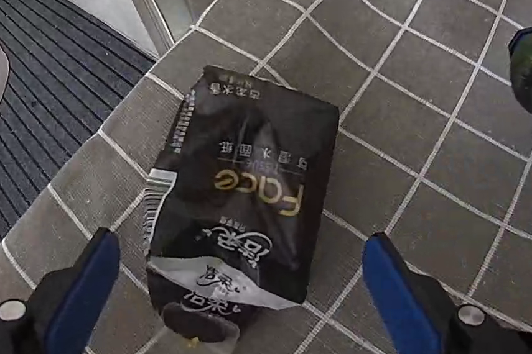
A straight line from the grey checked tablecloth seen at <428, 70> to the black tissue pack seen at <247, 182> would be one hundred two millimetres long.
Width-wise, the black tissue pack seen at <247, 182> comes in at fifty-eight millimetres.
